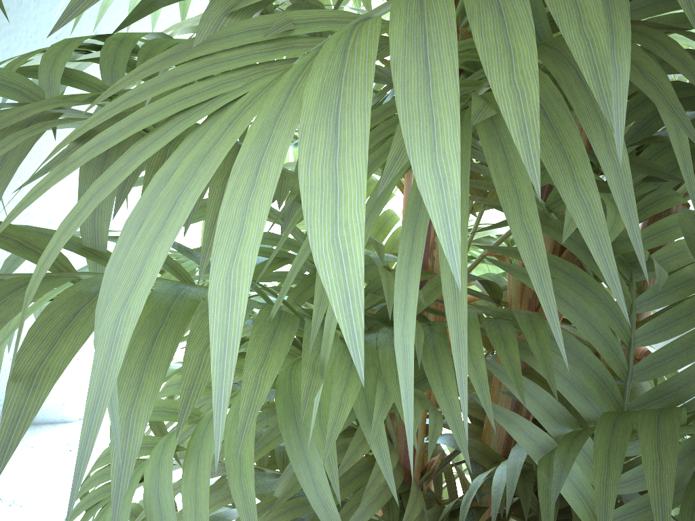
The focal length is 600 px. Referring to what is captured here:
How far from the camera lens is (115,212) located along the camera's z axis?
216 millimetres

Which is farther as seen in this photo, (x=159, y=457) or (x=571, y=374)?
(x=571, y=374)

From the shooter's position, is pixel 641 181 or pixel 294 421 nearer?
pixel 294 421

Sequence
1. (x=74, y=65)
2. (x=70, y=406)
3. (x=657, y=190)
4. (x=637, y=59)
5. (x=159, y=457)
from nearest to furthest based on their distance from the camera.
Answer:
(x=637, y=59) < (x=159, y=457) < (x=74, y=65) < (x=657, y=190) < (x=70, y=406)

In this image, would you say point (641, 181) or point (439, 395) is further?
point (641, 181)

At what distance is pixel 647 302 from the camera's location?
0.33 meters

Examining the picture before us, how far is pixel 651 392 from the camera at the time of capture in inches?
12.3

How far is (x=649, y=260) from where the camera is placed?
0.31 meters

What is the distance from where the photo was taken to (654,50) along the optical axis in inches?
8.5

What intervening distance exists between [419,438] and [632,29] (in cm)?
27

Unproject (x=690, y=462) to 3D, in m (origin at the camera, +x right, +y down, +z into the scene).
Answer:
(0.18, 0.11, 0.31)

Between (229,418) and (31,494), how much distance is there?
1.74 m

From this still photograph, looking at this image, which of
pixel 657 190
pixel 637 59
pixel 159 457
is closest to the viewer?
pixel 637 59

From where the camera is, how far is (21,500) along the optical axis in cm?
163

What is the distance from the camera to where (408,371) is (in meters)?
0.20

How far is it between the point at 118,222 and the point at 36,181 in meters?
0.22

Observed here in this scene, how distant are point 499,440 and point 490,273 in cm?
20

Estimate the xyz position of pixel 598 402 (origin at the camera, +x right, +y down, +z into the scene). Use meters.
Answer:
(0.13, 0.07, 0.30)

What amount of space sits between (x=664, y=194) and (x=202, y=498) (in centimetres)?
31

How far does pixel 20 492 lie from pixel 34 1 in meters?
1.31

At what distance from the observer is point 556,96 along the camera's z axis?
0.20 meters

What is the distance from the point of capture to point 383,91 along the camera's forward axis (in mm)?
270

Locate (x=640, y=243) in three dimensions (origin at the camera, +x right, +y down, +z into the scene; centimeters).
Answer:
(9, -1, 19)
